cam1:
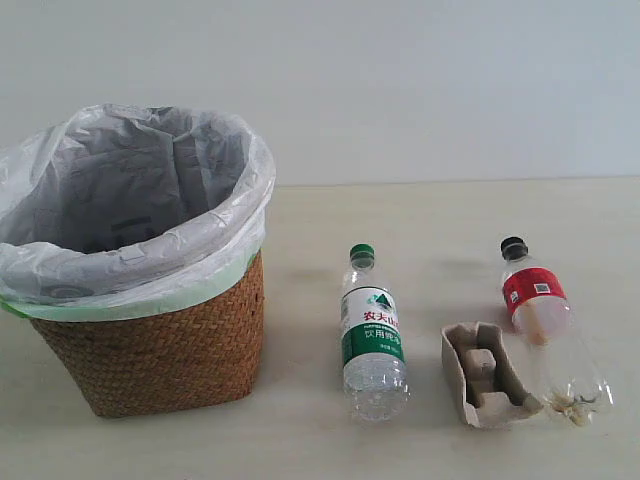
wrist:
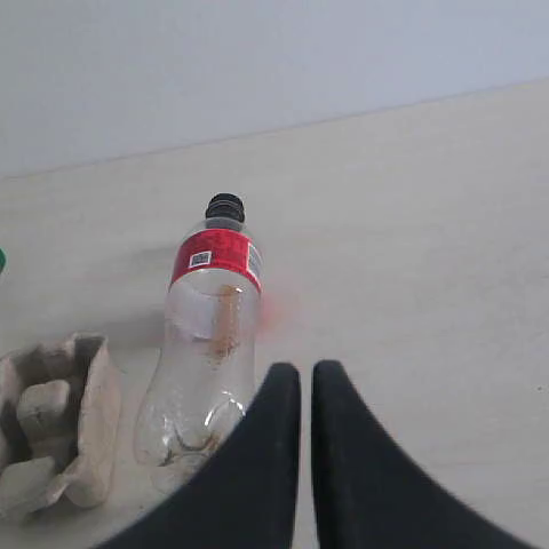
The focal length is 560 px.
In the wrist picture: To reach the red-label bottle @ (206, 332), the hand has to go left.
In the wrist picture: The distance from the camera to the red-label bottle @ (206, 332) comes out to 0.365 m.
